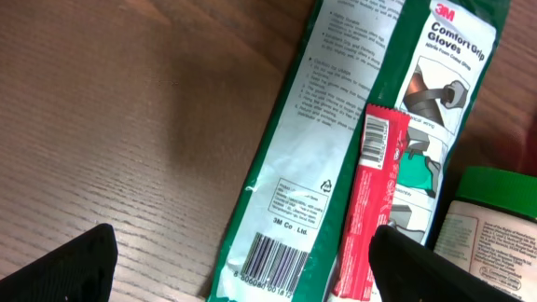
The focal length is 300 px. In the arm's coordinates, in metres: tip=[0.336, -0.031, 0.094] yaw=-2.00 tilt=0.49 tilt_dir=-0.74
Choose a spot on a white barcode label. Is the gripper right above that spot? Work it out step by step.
White barcode label: at (376, 124)
Going straight down, the gripper lands at: (213, 186)
Offset right in the picture ≈ 0.103 m
Offset up in the picture ≈ 0.043 m
Picture right, in the arm's axes = (cos(yaw), sin(yaw)) = (cos(-2.00), sin(-2.00)) = (-0.416, -0.909)
Picture up, in the arm's axes = (-sin(yaw), cos(yaw)) = (0.909, -0.416)
Move = offset right × picture right + offset up × picture up = 0.103 × (-0.416, -0.909) + 0.043 × (0.909, -0.416) = (-0.004, -0.112) m
Target = tip + move = (0.336, -0.031) + (-0.004, -0.112) = (0.332, -0.143) m
Distance to move = √((-0.004)² + (-0.112)²) = 0.112 m
Lined up (within 0.02 m)? 0.112 ≥ 0.02, so no
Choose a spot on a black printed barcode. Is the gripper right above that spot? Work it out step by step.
Black printed barcode: at (274, 263)
Going straight down, the gripper lands at: (213, 186)
Offset right in the picture ≈ 0.038 m
Offset up in the picture ≈ -0.046 m
Picture right, in the arm's axes = (cos(yaw), sin(yaw)) = (cos(-2.00), sin(-2.00)) = (-0.416, -0.909)
Picture up, in the arm's axes = (-sin(yaw), cos(yaw)) = (0.909, -0.416)
Move = offset right × picture right + offset up × picture up = 0.038 × (-0.416, -0.909) + (-0.046) × (0.909, -0.416) = (-0.058, -0.015) m
Target = tip + move = (0.336, -0.031) + (-0.058, -0.015) = (0.278, -0.046) m
Distance to move = √((-0.058)² + (-0.015)²) = 0.060 m
Lined up (within 0.02 m)? 0.060 ≥ 0.02, so no
